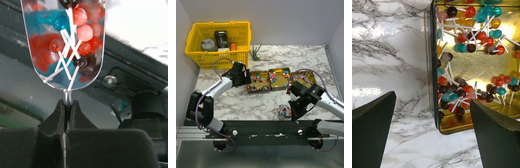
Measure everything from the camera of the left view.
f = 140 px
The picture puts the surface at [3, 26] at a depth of 0.281m.
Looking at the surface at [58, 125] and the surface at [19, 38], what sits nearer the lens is the surface at [58, 125].
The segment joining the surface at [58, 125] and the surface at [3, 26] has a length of 0.294m.
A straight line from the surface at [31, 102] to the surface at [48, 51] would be 0.378m long.
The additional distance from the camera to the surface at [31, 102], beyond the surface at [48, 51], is 0.335m.
